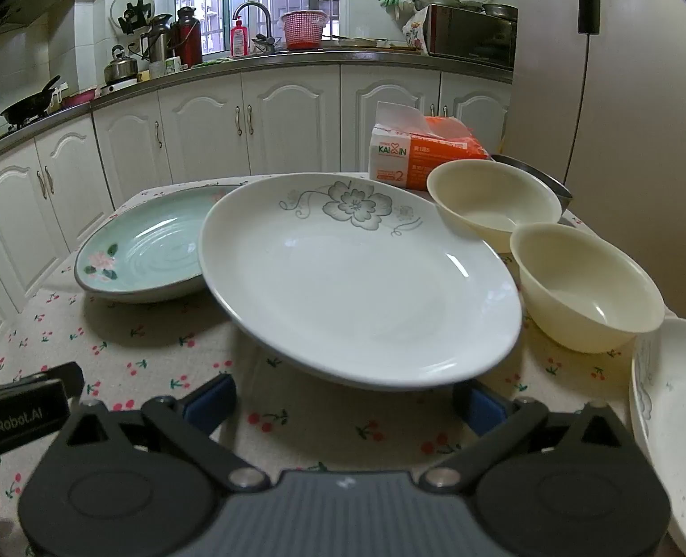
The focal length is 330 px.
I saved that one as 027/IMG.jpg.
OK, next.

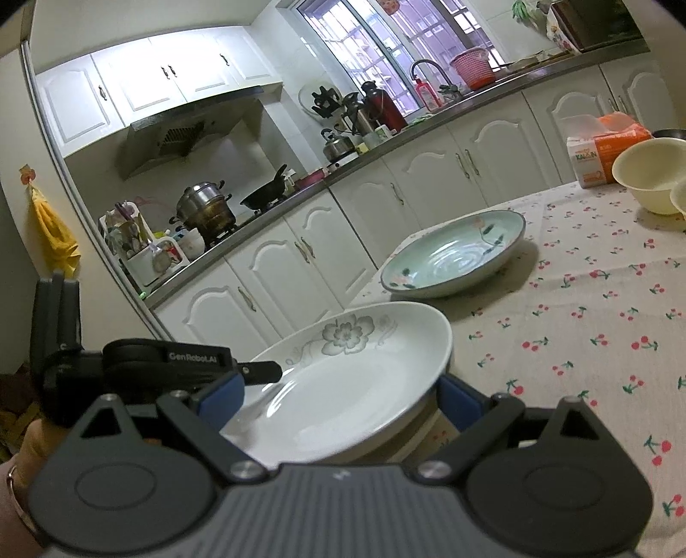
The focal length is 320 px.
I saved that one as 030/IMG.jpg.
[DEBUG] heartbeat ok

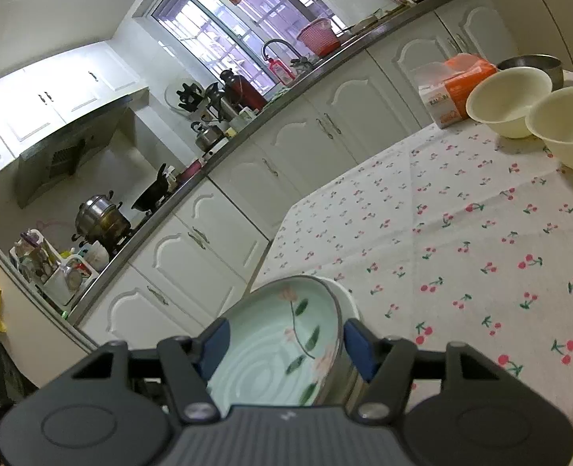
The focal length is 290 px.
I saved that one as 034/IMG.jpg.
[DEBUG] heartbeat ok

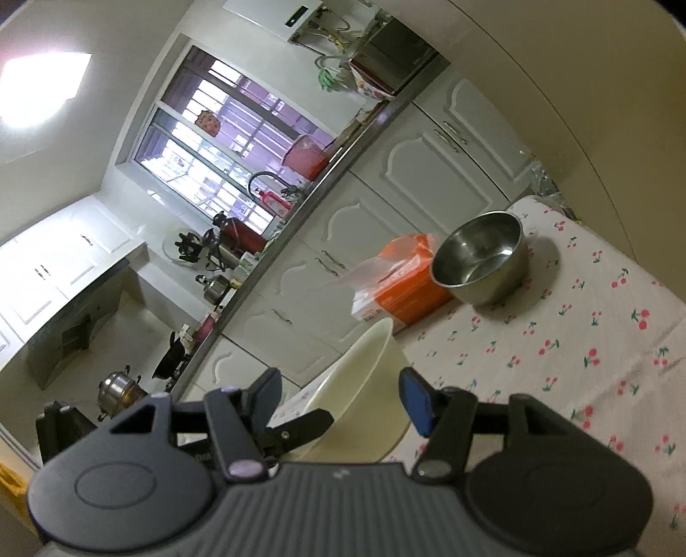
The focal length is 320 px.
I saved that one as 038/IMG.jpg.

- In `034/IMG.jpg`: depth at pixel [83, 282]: 89.2 centimeters
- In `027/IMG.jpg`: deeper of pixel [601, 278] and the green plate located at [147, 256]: the green plate located at [147, 256]
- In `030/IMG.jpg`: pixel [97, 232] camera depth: 65.6 centimeters
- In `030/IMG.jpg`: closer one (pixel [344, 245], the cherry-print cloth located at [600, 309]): the cherry-print cloth located at [600, 309]
